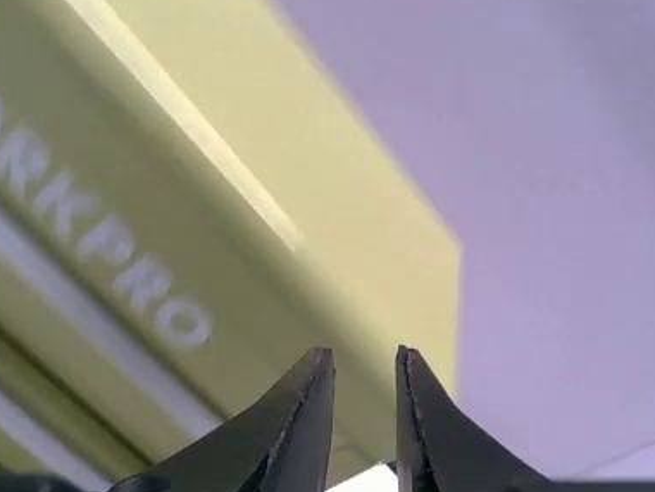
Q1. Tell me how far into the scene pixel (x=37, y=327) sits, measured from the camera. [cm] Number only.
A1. 25.0

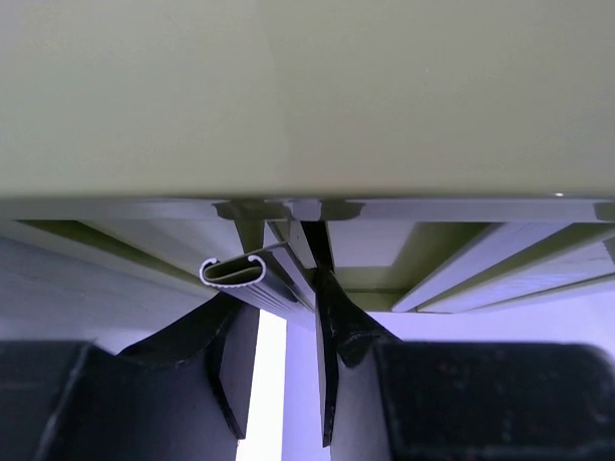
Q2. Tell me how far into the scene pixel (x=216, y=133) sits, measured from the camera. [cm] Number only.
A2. 6.9

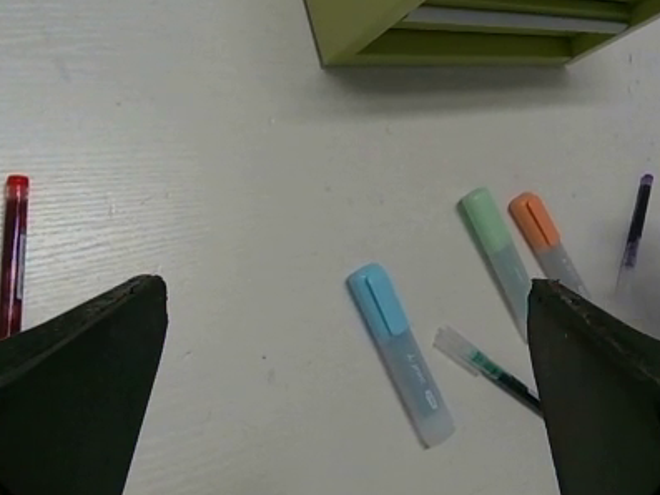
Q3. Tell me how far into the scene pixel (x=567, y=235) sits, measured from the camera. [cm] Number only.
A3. 53.0

